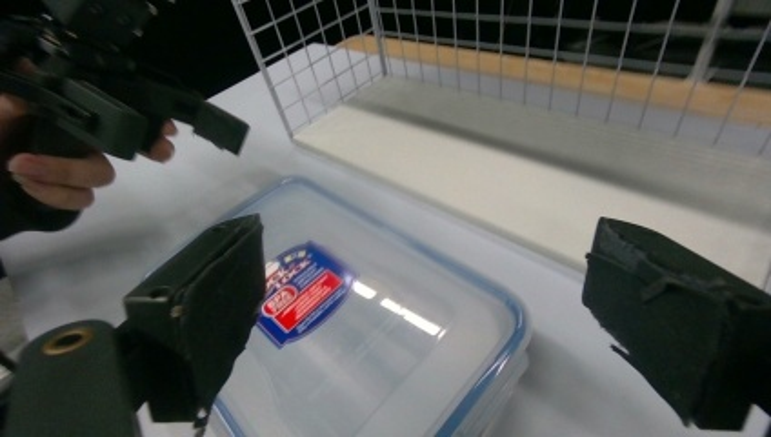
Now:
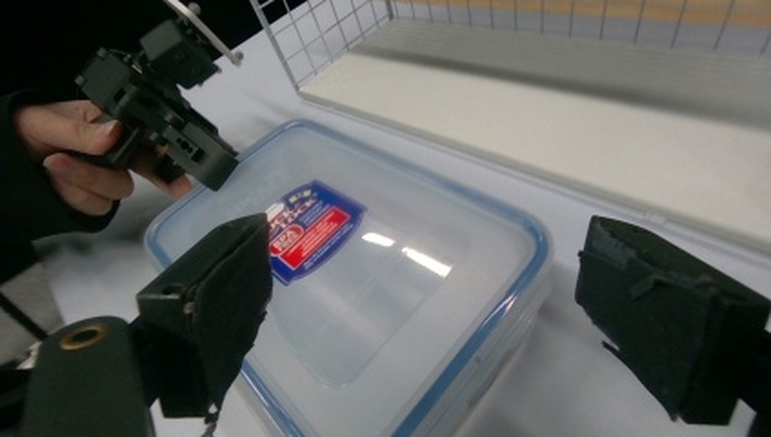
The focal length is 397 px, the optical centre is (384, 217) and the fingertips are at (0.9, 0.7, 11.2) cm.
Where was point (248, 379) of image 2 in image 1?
[231, 433]
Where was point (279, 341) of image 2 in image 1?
[269, 403]
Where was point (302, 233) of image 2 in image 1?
[296, 295]
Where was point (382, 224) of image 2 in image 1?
[376, 289]
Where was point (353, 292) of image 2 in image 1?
[346, 356]
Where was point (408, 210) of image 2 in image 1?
[400, 276]
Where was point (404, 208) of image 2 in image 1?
[397, 274]
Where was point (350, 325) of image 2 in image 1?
[343, 390]
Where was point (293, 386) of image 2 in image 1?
out of view
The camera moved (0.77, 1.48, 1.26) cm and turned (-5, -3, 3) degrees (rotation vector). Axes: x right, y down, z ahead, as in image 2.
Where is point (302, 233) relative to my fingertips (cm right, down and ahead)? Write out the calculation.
Same point in image 1: (296, 295)
Lens distortion: small
Corrected for the turn = (296, 295) rotated by (5, 3, -3) degrees = (322, 263)
Shift in y = 263 - 233 = 30 px
Pixels from centre = 263 - 217 = 46 px
Depth = (focal length * move down - pixels from centre * move ahead) / shift = (397 * 1.48 - 46 * 1.26) / 30 = (587.56 - 57.96) / 30 = 529.6 / 30 = 17.7 cm
Right of the camera = (x - centre x) * depth / focal length = (302 - 384) * 17.7 / 397 = -3.7 cm
Down from the camera = (y - centre y) * depth / focal length = (233 - 217) * 17.7 / 397 = 0.7 cm
From the fingertips = (right, down, depth) - fingertips = (-3.7, 0.7, 17.7) - (0.9, 0.7, 11.2) = (-4.6, 0.0, 6.5) cm
Between the fingers? no
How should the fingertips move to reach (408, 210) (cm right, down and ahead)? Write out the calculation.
Same point in image 1: (400, 276)
Lens distortion: small
Corrected for the turn = (400, 276) rotated by (5, 3, -3) degrees = (423, 240)
Shift in y = 240 - 210 = 30 px
Pixels from centre = 240 - 217 = 23 px
Depth = (focal length * move down - pixels from centre * move ahead) / shift = (397 * 1.48 - 23 * 1.26) / 30 = (587.56 - 28.98) / 30 = 558.58 / 30 = 18.6 cm
Right of the camera = (x - centre x) * depth / focal length = (408 - 384) * 18.6 / 397 = 1.1 cm
Down from the camera = (y - centre y) * depth / focal length = (210 - 217) * 18.6 / 397 = -0.3 cm
From the fingertips = (right, down, depth) - fingertips = (1.1, -0.3, 18.6) - (0.9, 0.7, 11.2) = (0.2, -1.0, 7.4) cm
Between the fingers? no
